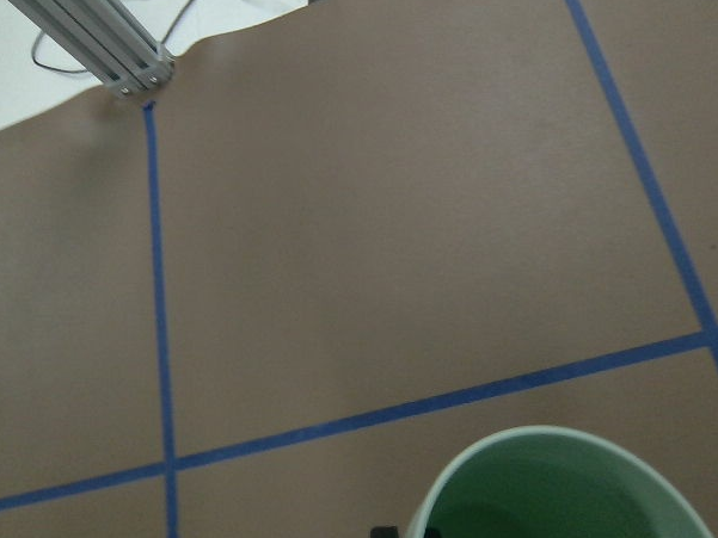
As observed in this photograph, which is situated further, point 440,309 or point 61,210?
point 61,210

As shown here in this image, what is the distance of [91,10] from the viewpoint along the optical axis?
0.466m

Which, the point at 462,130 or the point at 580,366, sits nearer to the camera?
the point at 580,366

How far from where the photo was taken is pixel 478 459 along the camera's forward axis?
0.191 metres

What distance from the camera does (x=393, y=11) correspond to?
1.637ft

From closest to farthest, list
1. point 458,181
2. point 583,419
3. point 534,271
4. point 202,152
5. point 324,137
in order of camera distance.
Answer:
point 583,419 < point 534,271 < point 458,181 < point 324,137 < point 202,152

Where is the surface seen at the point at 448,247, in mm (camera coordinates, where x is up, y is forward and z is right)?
(16, 418, 68)

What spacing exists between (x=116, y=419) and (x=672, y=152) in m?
0.475

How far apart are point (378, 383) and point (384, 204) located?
142mm

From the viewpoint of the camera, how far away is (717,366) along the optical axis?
1.133 ft

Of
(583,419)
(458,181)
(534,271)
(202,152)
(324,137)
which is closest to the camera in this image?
(583,419)

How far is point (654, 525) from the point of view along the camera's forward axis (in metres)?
0.175

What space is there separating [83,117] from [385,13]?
0.329 metres

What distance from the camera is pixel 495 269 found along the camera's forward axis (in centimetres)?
40.3

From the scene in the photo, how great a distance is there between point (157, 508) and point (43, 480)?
0.113m

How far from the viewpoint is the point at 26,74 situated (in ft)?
2.592

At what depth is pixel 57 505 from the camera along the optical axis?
446mm

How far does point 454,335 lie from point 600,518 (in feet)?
0.689

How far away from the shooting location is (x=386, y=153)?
0.458m

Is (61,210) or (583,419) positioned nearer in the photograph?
(583,419)

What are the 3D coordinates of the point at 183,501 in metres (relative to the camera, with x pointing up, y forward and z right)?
(-0.176, 0.418, -0.133)

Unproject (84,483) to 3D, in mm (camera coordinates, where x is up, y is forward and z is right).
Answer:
(-174, 446, -222)

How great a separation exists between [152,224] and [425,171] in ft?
0.833
